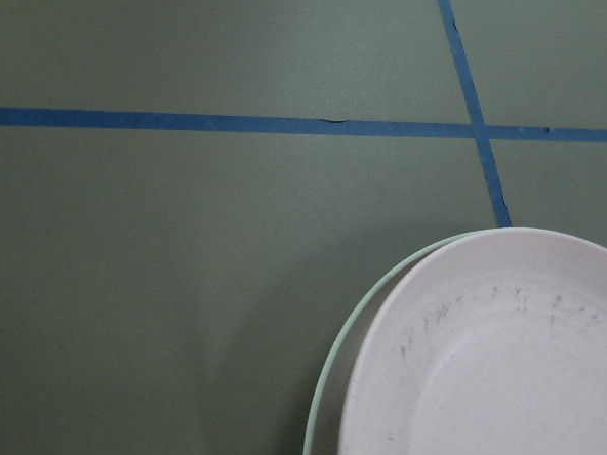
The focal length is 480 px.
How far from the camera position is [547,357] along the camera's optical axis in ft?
0.770

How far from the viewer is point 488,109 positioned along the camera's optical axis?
0.306 metres

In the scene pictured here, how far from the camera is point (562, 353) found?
0.777 ft

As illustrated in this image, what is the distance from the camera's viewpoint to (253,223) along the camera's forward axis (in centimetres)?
24.2

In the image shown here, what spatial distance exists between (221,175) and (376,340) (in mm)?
115

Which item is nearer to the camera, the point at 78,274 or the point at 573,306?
the point at 78,274

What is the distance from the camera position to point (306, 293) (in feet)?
0.774

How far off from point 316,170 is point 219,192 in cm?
5.4

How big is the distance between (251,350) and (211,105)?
5.22 inches

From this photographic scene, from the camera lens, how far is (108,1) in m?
0.268

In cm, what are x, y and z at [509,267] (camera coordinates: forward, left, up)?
(23.1, -10.0, -2.0)

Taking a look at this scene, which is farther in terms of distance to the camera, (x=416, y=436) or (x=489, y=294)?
(x=489, y=294)

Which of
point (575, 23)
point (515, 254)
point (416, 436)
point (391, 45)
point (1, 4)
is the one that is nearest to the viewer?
point (416, 436)

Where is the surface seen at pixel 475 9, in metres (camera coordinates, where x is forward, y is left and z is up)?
(0.334, -0.121, 0.153)

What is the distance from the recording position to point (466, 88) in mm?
307

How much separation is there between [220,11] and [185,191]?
4.65 inches

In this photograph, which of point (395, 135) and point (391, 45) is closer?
point (395, 135)

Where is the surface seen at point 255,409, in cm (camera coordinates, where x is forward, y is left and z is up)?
(21.2, 2.1, -8.1)

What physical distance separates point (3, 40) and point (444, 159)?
9.72 inches

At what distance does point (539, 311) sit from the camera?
238 mm

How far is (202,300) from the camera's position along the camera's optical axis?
0.732ft

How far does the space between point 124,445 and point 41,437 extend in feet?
0.106

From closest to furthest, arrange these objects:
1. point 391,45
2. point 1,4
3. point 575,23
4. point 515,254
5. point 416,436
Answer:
point 416,436 → point 515,254 → point 1,4 → point 391,45 → point 575,23
